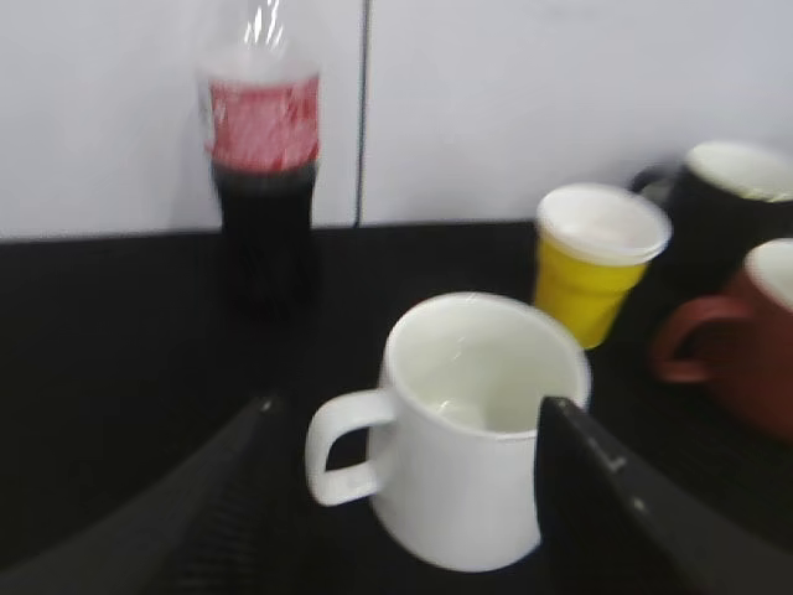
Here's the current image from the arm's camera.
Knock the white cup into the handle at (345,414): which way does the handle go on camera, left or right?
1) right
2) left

2)

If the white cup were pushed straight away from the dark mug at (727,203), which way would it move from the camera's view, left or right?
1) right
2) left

2)

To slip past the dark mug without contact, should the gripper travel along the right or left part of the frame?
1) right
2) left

2)

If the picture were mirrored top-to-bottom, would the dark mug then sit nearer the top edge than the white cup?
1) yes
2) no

2)

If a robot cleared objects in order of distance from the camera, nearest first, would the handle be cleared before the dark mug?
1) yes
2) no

1)

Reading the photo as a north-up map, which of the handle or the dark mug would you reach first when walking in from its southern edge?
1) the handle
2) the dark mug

1)

